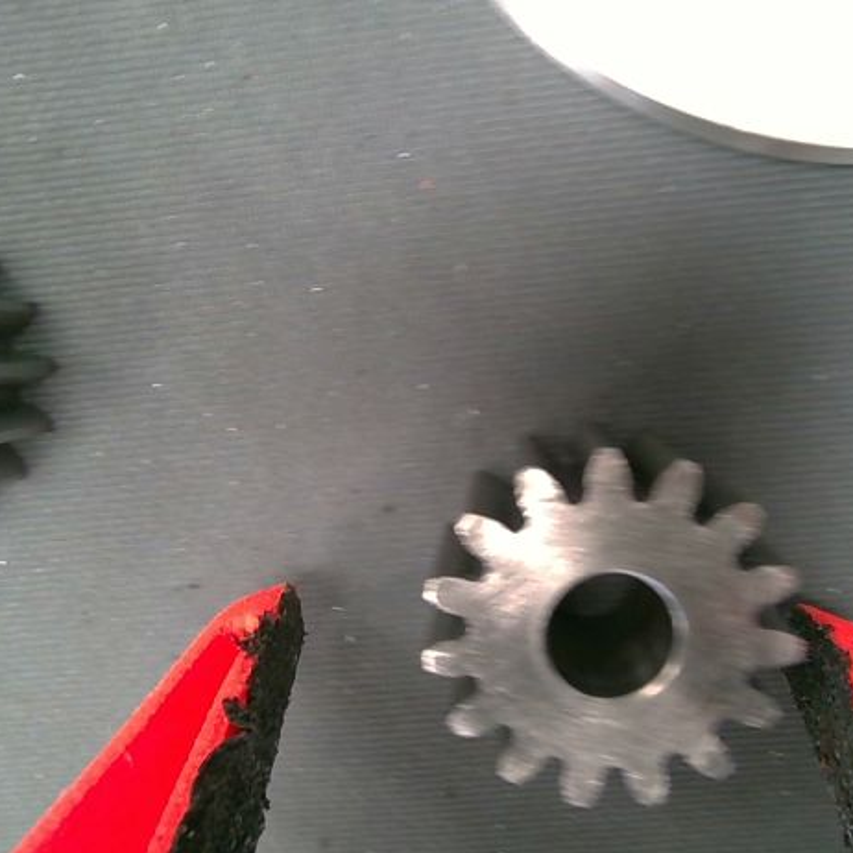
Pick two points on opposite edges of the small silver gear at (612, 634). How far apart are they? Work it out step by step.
True size ≈ 3.5 cm
Opposite edges: (607, 449), (616, 766)
Apparent size = √((616 − 607)² + (766 − 449)²) = 317 px
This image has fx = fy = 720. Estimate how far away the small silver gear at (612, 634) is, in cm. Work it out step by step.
Depth = focal length × true size / apparent size = 720 × 3.5 / 317 = 7.9 cm
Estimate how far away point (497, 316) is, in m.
0.096
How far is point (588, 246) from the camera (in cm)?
9.4
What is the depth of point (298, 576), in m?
0.103
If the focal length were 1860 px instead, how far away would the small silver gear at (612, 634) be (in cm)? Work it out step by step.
Depth = focal length × true size / apparent size = 1860 × 3.5 / 317 = 20.5 cm
